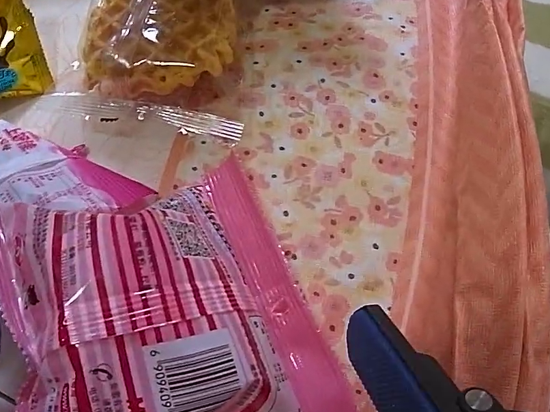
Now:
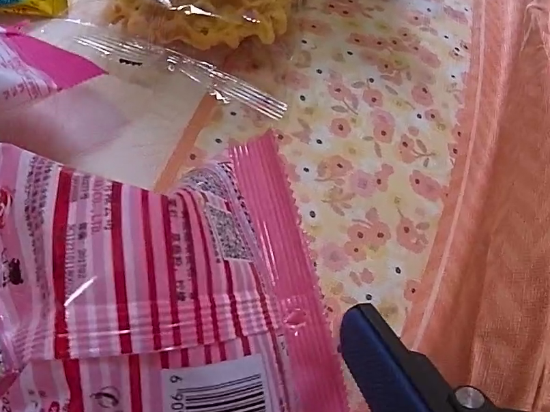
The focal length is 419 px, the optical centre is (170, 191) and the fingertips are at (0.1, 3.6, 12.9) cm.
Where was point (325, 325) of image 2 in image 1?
[305, 306]
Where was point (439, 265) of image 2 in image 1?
[418, 232]
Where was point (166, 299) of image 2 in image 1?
[136, 291]
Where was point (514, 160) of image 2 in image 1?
[470, 120]
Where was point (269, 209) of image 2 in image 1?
[243, 217]
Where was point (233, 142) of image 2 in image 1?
[207, 167]
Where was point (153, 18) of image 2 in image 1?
[119, 78]
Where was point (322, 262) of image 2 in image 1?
[301, 253]
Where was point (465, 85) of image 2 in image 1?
[416, 58]
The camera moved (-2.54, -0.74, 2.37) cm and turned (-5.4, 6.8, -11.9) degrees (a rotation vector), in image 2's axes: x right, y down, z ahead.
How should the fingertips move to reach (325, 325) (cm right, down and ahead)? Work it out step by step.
Match in image 1: (305, 306)
Lens distortion: large, but it mostly cancels out here
Without the rotation = (305, 306) rotated by (5.4, -6.8, 11.9) degrees = (229, 281)
Disparity in x = 229 - 325 = -96 px
Pixels from centre = 229 - 170 = 59 px
Depth = (focal length * move right - pixels from centre * move ahead) / disparity = (419 * (-2.54) - 59 * 2.37) / (-96) = (-1064.26 - 139.83) / (-96) = -1204.09 / (-96) = 12.5 cm
Right of the camera ~ 5.1 cm
Down from the camera ~ 4.4 cm
Offset = (right, down, depth) - fingertips = (5.1, 4.4, 12.5) - (0.1, 3.6, 12.9) = (5.0, 0.8, -0.4) cm
Would closing now pinch that exact spot? maybe
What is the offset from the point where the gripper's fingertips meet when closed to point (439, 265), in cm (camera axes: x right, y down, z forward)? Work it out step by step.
Match in image 1: (418, 232)
Lens distortion: too large to triangulate
Depth by eye ~ 12.9 cm
Right of the camera ~ 9.9 cm
Down from the camera ~ 2.7 cm
Offset = (right, down, depth) - fingertips = (9.9, 2.7, 12.9) - (0.1, 3.6, 12.9) = (9.8, -0.9, 0.0) cm
Would closing now pinch that exact spot? no
